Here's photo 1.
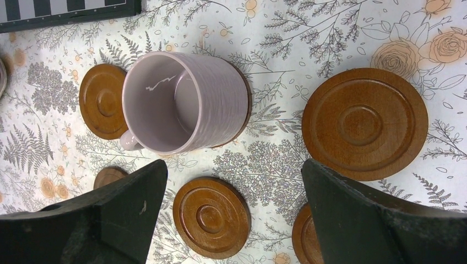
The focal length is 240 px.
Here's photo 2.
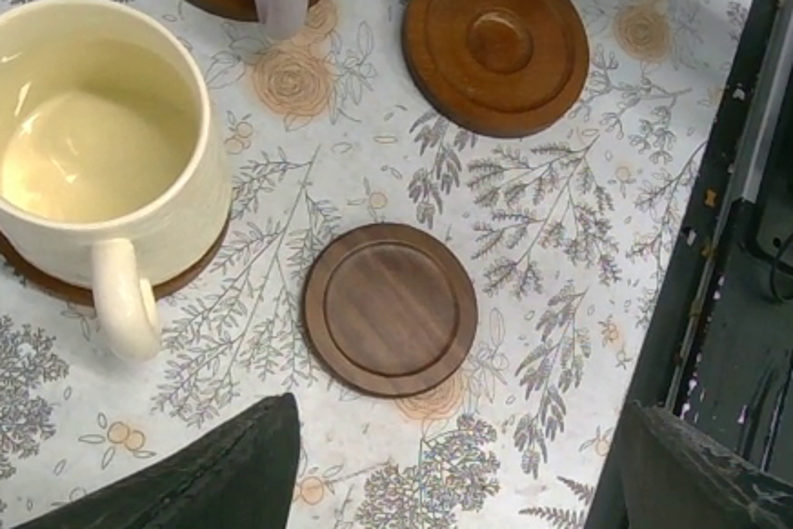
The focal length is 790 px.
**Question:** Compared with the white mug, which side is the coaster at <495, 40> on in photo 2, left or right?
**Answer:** right

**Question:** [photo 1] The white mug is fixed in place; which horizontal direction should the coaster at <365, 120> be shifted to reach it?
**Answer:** left

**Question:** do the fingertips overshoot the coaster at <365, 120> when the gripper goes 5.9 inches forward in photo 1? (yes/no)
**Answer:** yes

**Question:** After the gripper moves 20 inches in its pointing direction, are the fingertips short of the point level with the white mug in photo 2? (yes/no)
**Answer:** no

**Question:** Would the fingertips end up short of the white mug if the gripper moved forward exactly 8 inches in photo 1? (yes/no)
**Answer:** no

